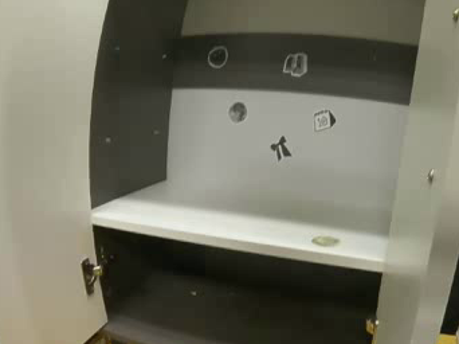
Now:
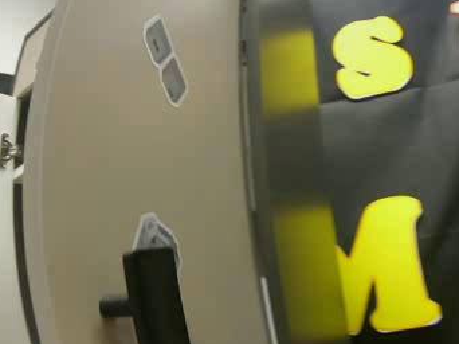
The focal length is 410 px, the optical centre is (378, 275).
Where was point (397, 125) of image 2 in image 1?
out of view
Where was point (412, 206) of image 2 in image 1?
out of view
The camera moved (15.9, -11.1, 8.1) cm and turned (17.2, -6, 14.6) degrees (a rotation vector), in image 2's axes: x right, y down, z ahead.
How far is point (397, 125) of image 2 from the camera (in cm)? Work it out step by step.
In image 1: out of view, so can't triangulate
Depth by eye ≈ 85.3 cm
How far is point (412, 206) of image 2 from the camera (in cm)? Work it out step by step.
In image 1: out of view, so can't triangulate
Depth by eye ≈ 85.6 cm
